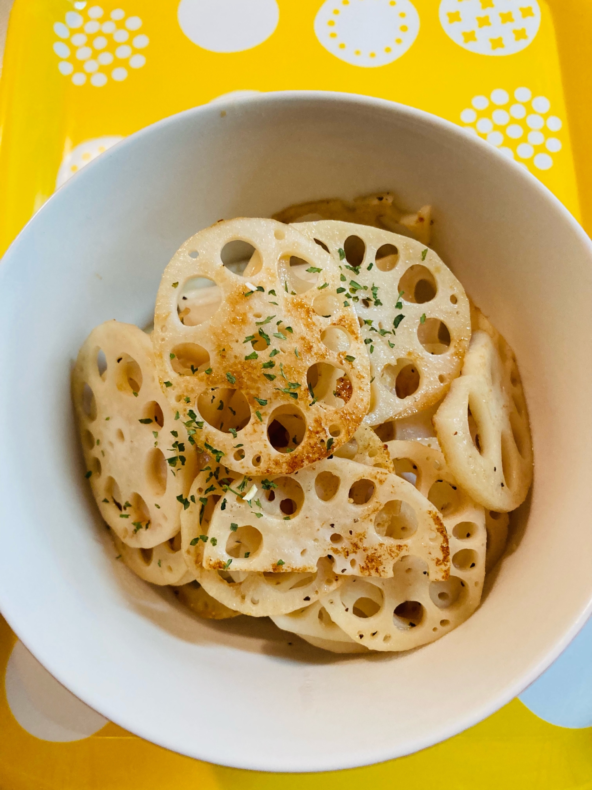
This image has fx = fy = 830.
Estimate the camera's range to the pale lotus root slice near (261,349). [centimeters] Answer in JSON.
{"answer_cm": 20.2}
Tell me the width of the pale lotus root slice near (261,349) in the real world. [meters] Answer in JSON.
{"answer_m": 0.050}
